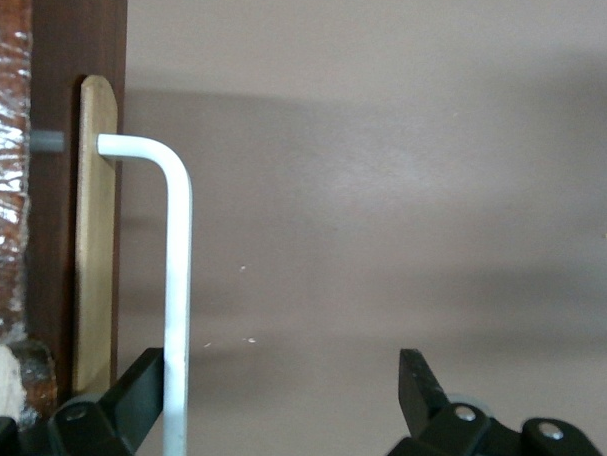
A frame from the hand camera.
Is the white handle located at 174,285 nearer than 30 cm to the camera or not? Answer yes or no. yes
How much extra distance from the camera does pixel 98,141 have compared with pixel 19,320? 3.7 cm
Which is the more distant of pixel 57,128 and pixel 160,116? pixel 160,116
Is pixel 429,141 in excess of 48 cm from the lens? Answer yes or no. no
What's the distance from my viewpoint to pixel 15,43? 10.2 cm
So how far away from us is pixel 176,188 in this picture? 13.3 cm
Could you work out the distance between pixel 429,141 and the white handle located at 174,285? 24.5 cm
